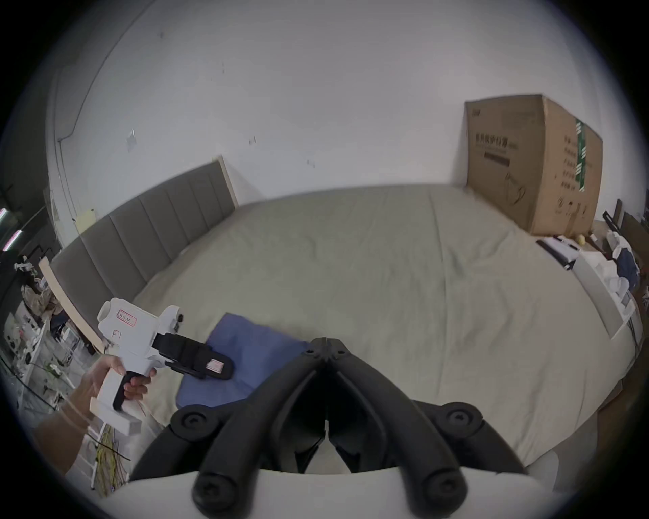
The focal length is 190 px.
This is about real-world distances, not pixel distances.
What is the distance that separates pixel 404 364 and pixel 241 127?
1330mm

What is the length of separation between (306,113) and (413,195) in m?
0.708

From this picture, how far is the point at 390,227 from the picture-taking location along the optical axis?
22.33 inches

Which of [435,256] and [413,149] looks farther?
[413,149]

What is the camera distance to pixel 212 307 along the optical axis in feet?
1.342

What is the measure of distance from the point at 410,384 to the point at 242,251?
1.972 ft

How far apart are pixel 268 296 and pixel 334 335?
182mm

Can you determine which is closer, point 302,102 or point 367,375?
point 367,375

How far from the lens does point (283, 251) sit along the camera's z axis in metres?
0.560

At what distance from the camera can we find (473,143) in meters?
0.688

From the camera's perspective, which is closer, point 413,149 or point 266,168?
point 413,149

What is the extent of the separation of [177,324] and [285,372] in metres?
0.268

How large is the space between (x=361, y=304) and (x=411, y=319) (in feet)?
0.318

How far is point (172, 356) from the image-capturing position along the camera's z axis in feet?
0.564

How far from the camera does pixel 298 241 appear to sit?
0.596m

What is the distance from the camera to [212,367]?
8.43 inches

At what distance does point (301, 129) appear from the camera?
89.8 centimetres

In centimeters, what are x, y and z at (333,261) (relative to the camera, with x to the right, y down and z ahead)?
(2.4, 0.3, 47.7)

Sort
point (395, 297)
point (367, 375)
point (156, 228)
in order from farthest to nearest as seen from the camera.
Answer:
1. point (156, 228)
2. point (395, 297)
3. point (367, 375)

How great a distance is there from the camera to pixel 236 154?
40.50 inches

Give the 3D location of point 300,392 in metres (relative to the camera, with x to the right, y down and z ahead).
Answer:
(-0.009, 0.051, 0.062)

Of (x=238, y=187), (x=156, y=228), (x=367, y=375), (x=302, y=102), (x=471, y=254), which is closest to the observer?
(x=367, y=375)

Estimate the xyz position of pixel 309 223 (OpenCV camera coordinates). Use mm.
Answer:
(-56, -135, 700)
